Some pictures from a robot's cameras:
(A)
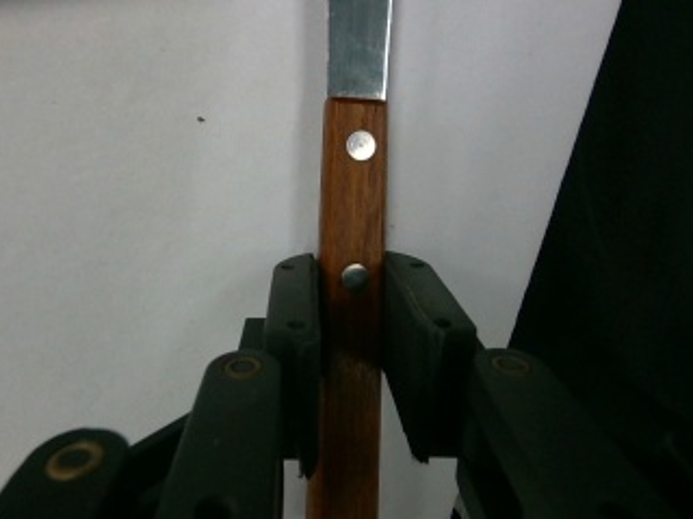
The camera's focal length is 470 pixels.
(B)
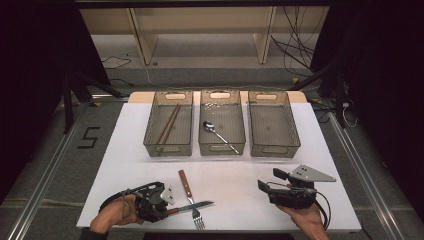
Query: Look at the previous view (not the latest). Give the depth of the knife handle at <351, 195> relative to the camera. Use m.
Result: ~0.090 m
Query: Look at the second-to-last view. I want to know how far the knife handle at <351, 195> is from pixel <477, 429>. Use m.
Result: ~0.046 m
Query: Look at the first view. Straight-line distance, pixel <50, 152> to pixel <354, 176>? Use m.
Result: ~0.072 m
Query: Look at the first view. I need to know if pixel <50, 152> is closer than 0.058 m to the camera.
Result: no
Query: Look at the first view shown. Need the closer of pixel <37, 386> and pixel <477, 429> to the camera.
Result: pixel <477, 429>
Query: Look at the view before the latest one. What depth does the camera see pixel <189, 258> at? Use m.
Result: ~0.109 m
